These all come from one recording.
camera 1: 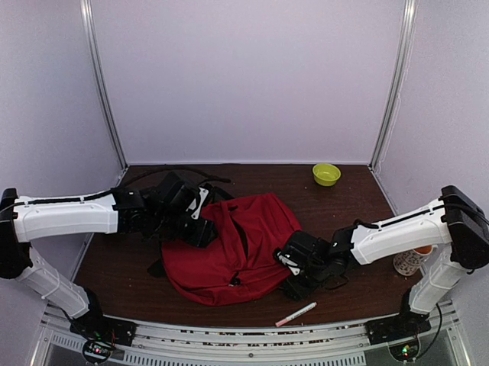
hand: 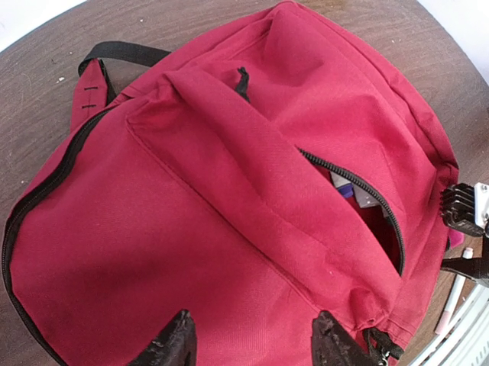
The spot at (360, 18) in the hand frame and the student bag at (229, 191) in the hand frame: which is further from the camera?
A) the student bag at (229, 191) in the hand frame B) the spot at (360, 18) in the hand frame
B
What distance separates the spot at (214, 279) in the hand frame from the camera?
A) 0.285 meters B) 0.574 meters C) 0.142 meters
C
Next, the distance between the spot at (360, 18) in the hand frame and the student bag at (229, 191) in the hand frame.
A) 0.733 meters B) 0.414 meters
B
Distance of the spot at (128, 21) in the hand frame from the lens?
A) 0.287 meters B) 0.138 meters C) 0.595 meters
A
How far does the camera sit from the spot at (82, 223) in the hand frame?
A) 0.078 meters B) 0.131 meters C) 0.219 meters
B
